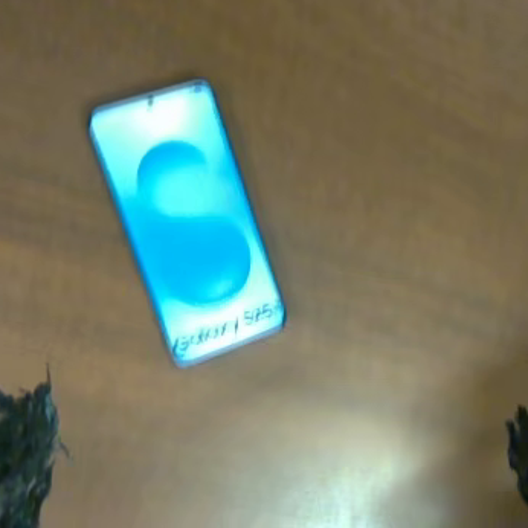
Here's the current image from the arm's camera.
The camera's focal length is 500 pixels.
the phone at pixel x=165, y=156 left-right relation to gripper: left
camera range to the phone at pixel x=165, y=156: 0.295 meters
